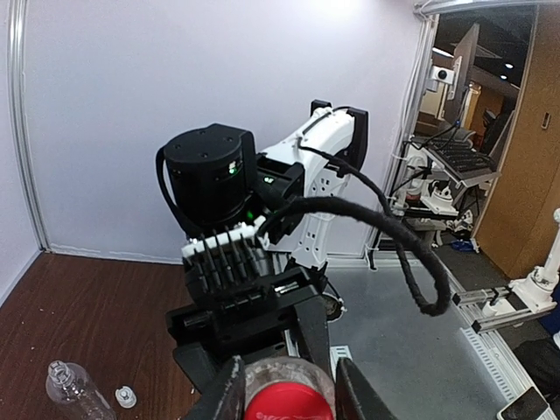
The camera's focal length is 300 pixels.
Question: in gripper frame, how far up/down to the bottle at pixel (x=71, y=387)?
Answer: 21.6cm down

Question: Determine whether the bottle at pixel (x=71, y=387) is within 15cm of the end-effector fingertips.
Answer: no

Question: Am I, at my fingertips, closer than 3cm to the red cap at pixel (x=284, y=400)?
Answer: yes

